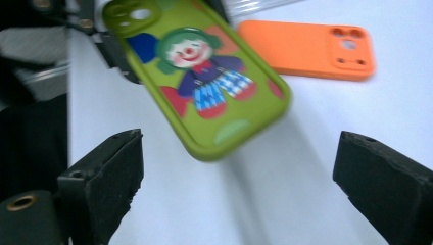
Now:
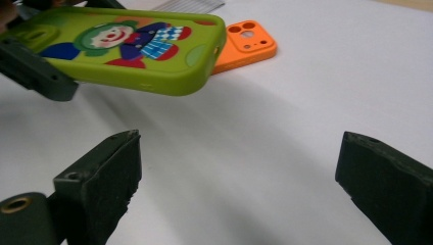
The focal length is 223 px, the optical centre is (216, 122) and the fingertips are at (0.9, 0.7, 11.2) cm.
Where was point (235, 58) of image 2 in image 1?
[322, 69]
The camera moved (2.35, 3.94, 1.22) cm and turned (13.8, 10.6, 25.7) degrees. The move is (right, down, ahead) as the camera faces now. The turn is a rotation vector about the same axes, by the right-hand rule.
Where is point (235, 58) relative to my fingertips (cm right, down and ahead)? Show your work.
Same point in image 1: (322, 69)
Lens distortion: small
Corrected for the turn = (322, 69) rotated by (-13.8, -10.6, -25.7) degrees = (254, 96)
Parallax in y = 96 - 58 = 38 px
Pixels from centre = 96 - 122 = -26 px
Depth = (focal length * move down - pixels from centre * move ahead) / parallax = (223 * 3.94 - (-26) * 1.22) / 38 = (878.62 - (-31.72)) / 38 = 910.34 / 38 = 24.0 cm
Right of the camera = (x - centre x) * depth / focal length = (235 - 216) * 24.0 / 223 = 2.0 cm
Down from the camera = (y - centre y) * depth / focal length = (58 - 122) * 24.0 / 223 = -6.9 cm
From the fingertips = (right, down, depth) - fingertips = (2.0, -6.9, 24.0) - (0.9, 0.7, 11.2) = (1.1, -7.6, 12.8) cm
Between the fingers? no
